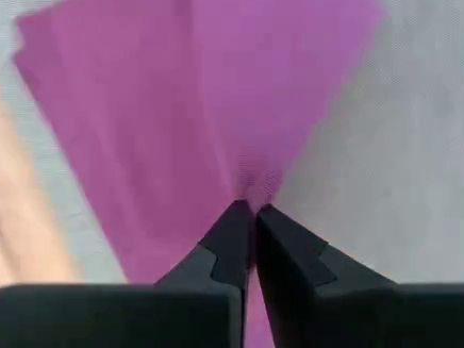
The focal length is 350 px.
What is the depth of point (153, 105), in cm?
20.6
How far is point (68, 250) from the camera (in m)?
0.24
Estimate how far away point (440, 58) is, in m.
0.18
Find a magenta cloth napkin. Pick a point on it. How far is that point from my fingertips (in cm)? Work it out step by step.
Where the fingertips would meet: pixel (256, 220), depth ~ 11.0 cm
Magenta cloth napkin: pixel (186, 64), depth ~ 19.7 cm
Forward = object depth - fingertip depth = 19.7 - 11.0 = 8.7 cm
Right of the fingertips ~ -3.1 cm
Down from the fingertips ~ -7.4 cm
Straight-line distance = sqrt(forward**2 + right**2 + down**2) = sqrt(8.7**2 + (-3.1)**2 + (-7.4)**2) = 11.8 cm
